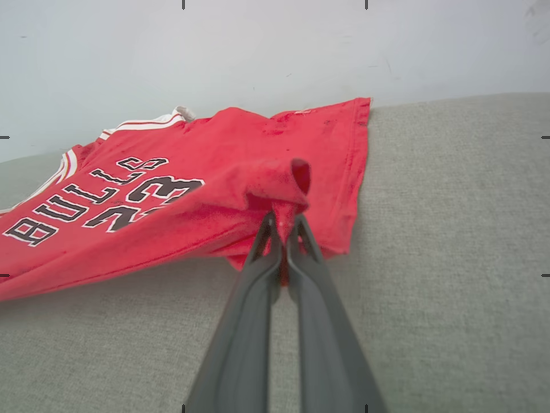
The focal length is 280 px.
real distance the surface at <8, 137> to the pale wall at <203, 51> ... 0.636 meters
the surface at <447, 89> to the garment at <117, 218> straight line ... 0.491 meters
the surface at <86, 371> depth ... 0.174 meters
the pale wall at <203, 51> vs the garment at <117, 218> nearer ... The garment
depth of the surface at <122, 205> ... 0.264 meters
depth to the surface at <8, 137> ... 0.722 meters
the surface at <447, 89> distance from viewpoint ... 0.432 meters
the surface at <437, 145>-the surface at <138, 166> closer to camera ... The surface at <437, 145>
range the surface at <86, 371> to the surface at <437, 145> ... 0.307 meters
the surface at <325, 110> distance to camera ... 0.327 meters
